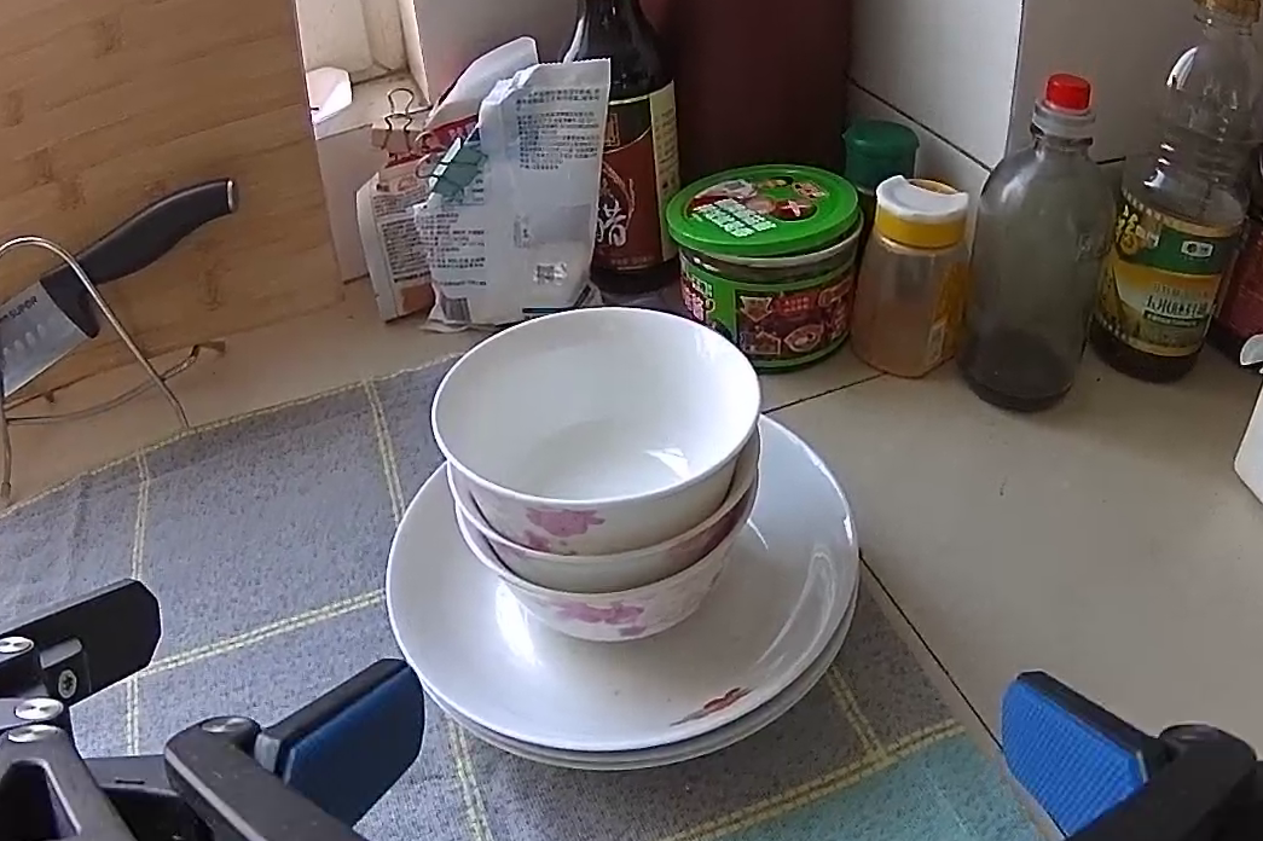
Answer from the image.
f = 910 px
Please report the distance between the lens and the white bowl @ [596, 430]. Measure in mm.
331
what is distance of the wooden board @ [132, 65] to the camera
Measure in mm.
375
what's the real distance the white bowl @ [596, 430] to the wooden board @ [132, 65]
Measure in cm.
33.9
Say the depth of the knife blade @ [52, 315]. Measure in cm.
39.5
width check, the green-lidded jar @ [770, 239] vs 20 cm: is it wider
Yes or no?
no
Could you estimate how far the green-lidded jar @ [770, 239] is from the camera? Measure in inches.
17.0
